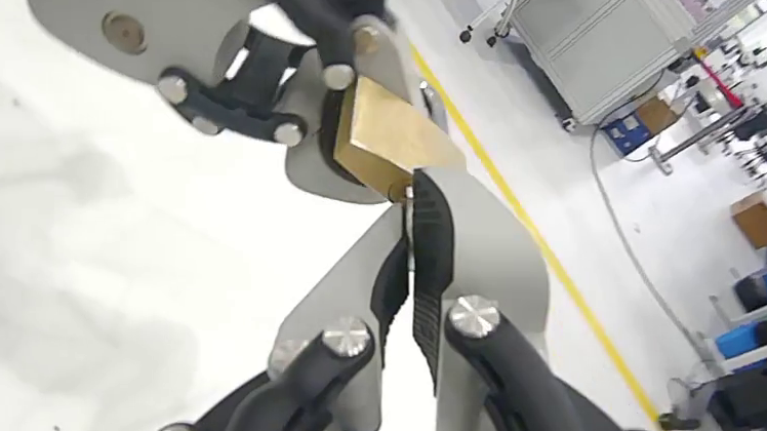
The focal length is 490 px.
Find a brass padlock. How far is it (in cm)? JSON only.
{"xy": [390, 146], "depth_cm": 14.3}
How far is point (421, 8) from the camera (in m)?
2.749
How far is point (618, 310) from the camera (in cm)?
232.3
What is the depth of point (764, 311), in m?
3.119
